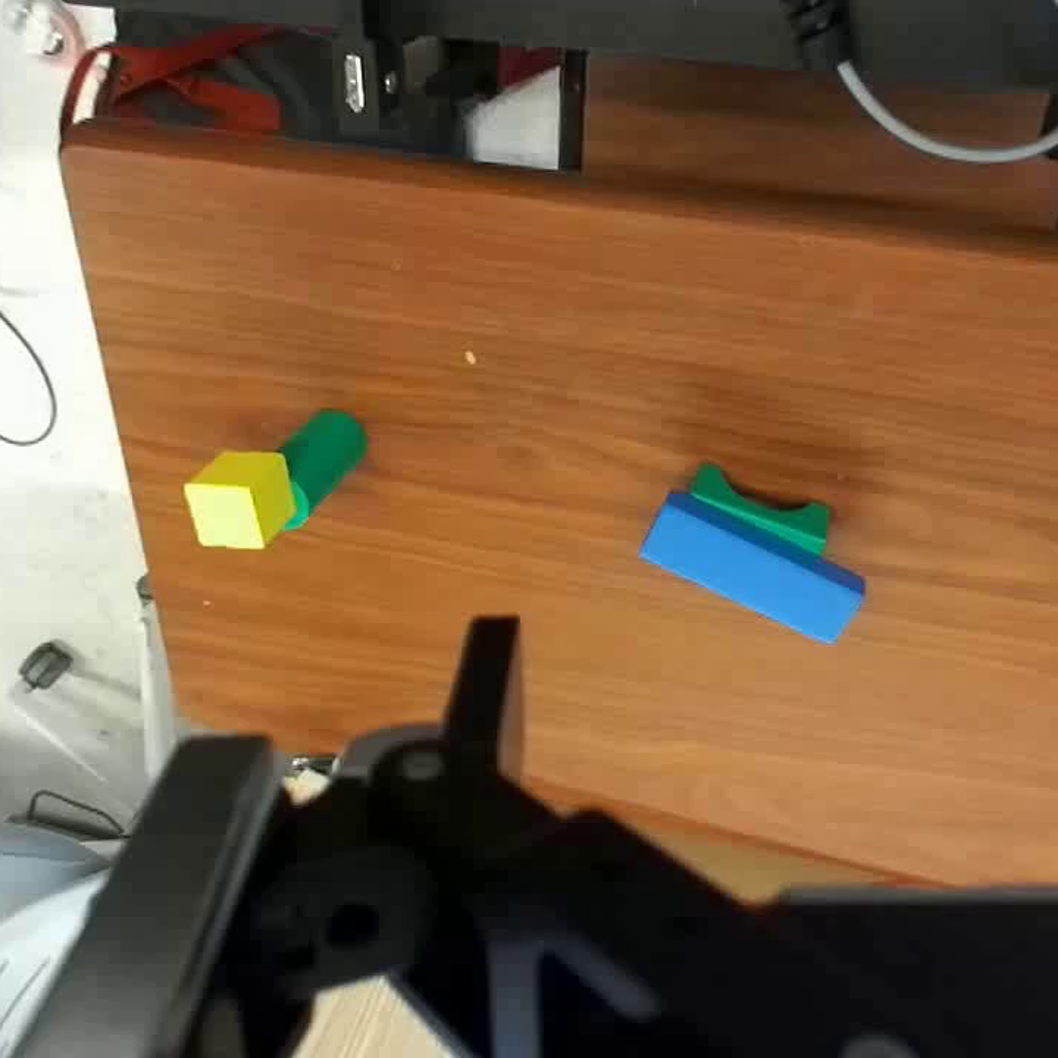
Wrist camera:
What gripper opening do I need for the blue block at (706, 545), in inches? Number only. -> 1.2
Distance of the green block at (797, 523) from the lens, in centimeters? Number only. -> 44.9
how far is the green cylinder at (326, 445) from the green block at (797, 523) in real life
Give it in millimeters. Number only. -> 210
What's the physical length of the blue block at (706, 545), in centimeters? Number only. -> 9.0
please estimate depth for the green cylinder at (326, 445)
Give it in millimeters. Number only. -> 480
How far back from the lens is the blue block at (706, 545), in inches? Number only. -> 17.3
